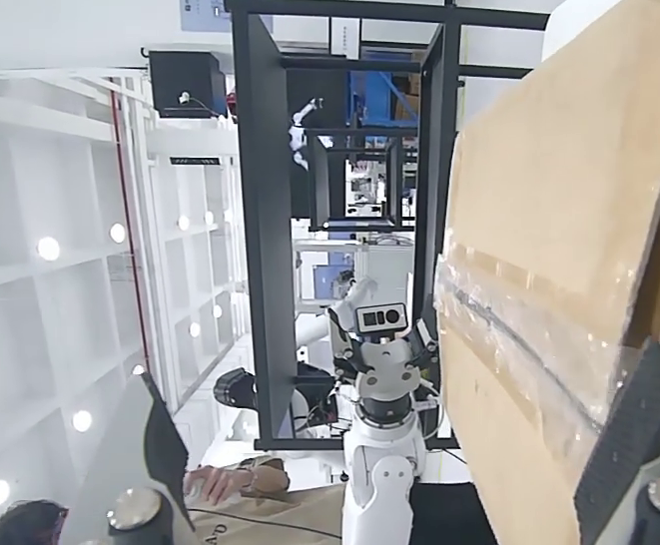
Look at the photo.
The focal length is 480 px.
Query: How far are the surface at <54, 36> and the surface at <229, 288> from each other (meters)? Use a full sentence.
Result: The distance of the surface at <54, 36> from the surface at <229, 288> is about 3.32 meters.
Query: Range to the surface at <229, 288> (meters)? Use a full sentence.
Result: Along the camera's viewing axis, the surface at <229, 288> is 6.38 meters out.
Query: Depth ordering question: the surface at <642, 242> in front of the surface at <269, 509> relative to the camera? True or false?
Result: true
